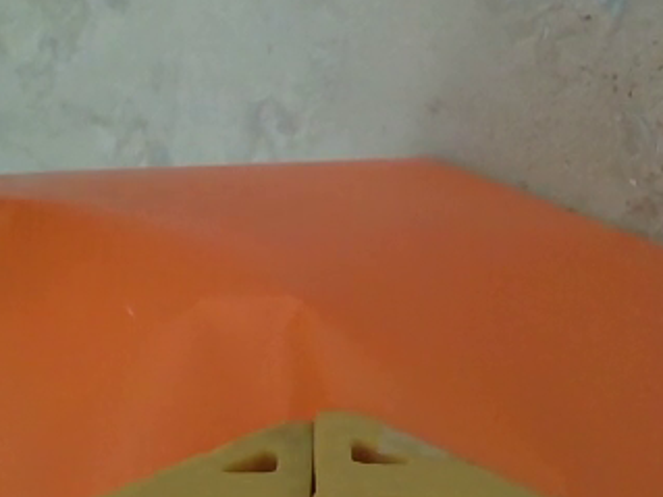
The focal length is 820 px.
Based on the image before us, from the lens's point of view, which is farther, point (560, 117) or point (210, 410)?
point (560, 117)

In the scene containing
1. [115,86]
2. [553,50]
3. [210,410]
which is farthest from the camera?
[115,86]

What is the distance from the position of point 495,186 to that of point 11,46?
0.37 m

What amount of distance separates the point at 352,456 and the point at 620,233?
158mm

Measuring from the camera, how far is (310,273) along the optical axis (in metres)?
0.13

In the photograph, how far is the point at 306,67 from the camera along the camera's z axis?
1.014 ft

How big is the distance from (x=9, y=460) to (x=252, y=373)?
38mm

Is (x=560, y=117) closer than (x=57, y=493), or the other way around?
(x=57, y=493)

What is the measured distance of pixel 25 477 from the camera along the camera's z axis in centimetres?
12.0

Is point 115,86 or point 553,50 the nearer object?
point 553,50

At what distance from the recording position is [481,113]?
25.6 cm

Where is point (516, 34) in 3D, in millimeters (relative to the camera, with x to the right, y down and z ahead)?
(56, -65, 243)

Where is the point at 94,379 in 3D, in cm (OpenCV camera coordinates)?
(-3.5, 1.9, 12.2)

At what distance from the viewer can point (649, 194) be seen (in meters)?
0.22

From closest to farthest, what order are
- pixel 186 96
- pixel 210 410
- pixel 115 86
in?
pixel 210 410 → pixel 186 96 → pixel 115 86

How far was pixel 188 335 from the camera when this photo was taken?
0.398 ft

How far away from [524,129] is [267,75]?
121 mm

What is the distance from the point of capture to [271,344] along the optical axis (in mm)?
119

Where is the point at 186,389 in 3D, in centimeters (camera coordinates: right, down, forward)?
(-2.1, 2.0, 11.9)

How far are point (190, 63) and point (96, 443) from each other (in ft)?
0.88

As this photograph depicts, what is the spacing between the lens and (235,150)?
345 mm

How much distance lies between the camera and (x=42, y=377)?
0.404 ft

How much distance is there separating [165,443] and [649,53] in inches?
6.52
